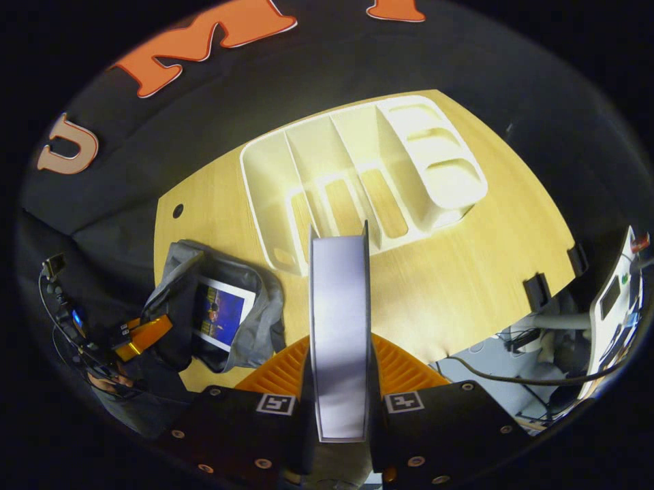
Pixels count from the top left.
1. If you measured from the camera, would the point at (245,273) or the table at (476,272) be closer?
the table at (476,272)
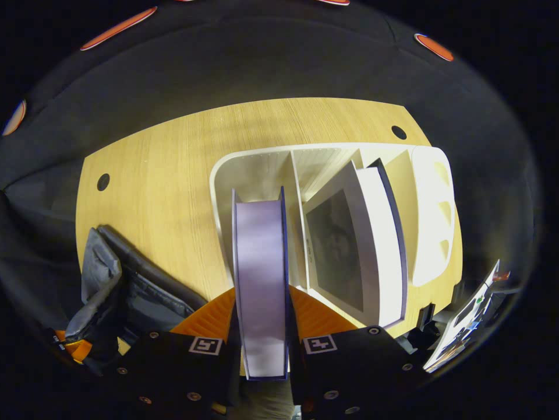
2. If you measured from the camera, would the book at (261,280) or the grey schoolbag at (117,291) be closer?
the book
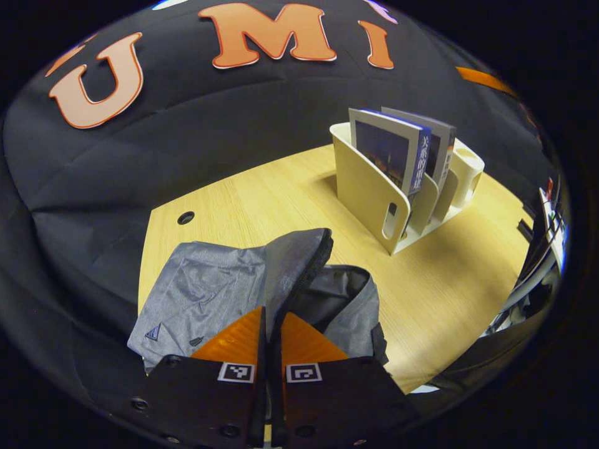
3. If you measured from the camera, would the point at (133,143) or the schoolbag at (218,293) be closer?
the schoolbag at (218,293)
